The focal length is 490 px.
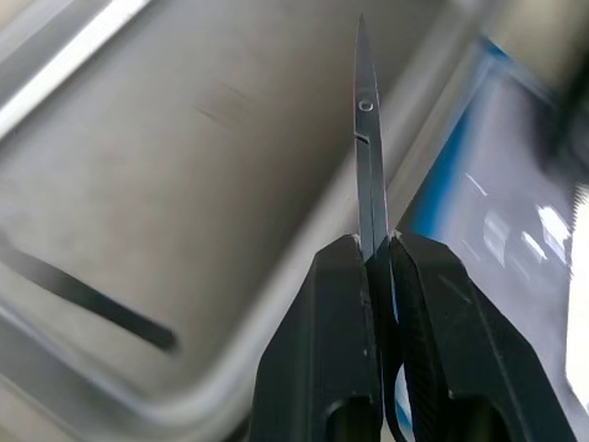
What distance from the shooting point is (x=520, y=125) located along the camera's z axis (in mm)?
215

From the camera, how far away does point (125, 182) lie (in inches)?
9.13

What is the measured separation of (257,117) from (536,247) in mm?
140

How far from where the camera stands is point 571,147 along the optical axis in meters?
0.209

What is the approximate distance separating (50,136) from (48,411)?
134 mm

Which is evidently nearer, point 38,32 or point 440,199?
point 440,199

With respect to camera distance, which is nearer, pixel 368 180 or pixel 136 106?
pixel 368 180

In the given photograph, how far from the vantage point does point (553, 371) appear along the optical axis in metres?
0.174

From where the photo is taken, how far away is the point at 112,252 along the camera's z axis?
21.8cm

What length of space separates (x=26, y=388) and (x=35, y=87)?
0.151 m

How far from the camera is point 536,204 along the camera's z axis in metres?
0.200

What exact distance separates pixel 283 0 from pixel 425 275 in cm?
24.0

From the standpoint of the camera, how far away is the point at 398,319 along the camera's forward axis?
3.31 inches

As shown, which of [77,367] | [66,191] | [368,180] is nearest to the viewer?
[368,180]

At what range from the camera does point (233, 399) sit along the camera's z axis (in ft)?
0.578

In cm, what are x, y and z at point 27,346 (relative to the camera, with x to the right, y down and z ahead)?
(-10.0, 4.7, 19.1)

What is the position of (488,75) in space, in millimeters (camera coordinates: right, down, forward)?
(90, -68, 217)

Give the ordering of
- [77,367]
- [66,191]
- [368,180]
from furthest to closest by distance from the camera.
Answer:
[66,191]
[77,367]
[368,180]

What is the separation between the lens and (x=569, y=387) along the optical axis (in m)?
0.171

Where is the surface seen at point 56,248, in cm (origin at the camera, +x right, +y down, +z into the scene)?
(-10.5, 1.2, 22.2)

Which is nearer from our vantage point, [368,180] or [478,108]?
[368,180]

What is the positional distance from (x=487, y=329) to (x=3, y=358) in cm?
18.6

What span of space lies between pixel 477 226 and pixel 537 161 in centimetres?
4.4
